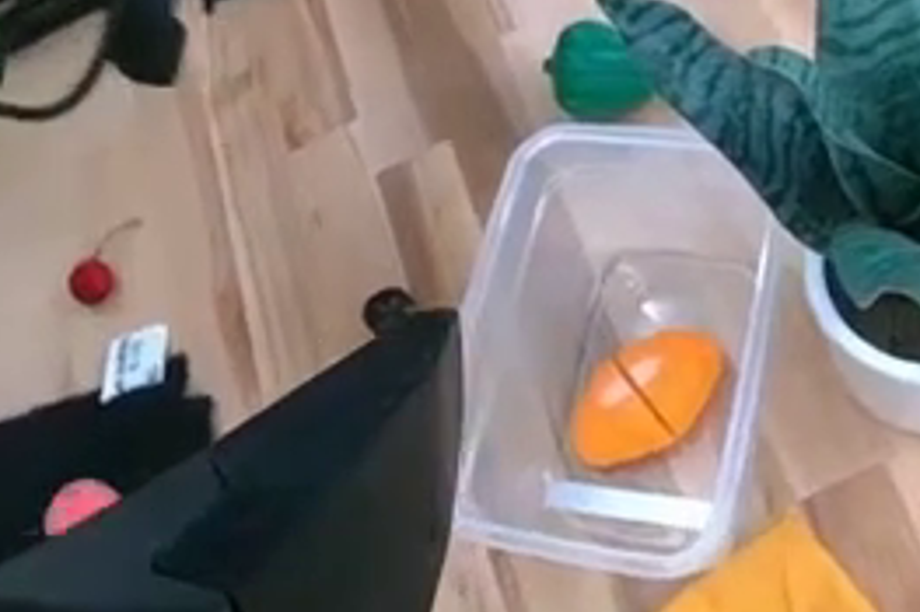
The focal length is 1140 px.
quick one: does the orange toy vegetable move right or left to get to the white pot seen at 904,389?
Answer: Right
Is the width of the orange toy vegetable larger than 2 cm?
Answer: Yes
